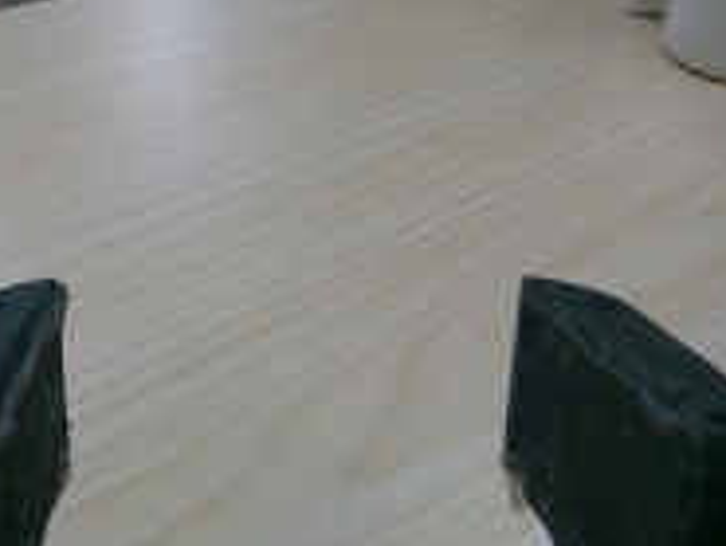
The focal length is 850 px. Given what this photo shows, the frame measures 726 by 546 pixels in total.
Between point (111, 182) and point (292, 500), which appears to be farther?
point (111, 182)

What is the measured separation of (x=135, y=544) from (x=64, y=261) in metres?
0.10

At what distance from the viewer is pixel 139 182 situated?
11.08 inches

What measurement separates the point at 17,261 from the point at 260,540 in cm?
12.3

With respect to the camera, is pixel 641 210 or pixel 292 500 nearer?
pixel 292 500

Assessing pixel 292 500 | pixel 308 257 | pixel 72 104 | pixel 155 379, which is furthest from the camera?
pixel 72 104

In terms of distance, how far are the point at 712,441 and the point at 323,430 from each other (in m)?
0.13

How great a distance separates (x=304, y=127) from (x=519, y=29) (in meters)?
0.14

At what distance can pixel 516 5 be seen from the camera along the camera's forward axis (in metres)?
0.44

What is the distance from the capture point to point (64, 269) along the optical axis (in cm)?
23.8

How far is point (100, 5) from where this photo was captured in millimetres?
429

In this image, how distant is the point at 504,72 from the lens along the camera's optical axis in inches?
14.54

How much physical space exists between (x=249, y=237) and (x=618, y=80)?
187 mm

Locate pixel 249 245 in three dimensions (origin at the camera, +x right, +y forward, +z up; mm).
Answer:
(-35, 254, 8)

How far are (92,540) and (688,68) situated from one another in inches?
12.37

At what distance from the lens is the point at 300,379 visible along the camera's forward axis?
20.8cm

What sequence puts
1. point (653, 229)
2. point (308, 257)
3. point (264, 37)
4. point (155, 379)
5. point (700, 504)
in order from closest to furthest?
1. point (700, 504)
2. point (155, 379)
3. point (308, 257)
4. point (653, 229)
5. point (264, 37)

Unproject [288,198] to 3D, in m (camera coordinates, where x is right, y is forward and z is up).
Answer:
(-0.025, 0.278, 0.024)

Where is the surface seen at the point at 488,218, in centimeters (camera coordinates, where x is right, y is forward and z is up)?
(3.7, 27.3, 1.7)

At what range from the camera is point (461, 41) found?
40.0 centimetres

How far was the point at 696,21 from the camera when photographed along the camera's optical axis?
364mm

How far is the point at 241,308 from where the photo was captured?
229 millimetres

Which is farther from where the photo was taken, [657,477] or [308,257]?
[308,257]
